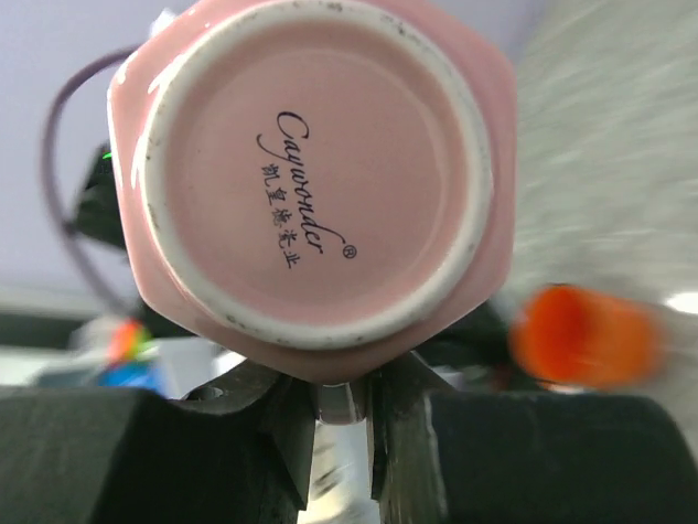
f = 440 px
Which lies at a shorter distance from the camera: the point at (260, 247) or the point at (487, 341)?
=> point at (260, 247)
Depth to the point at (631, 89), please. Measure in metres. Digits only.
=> 0.441
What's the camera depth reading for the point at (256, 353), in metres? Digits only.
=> 0.067
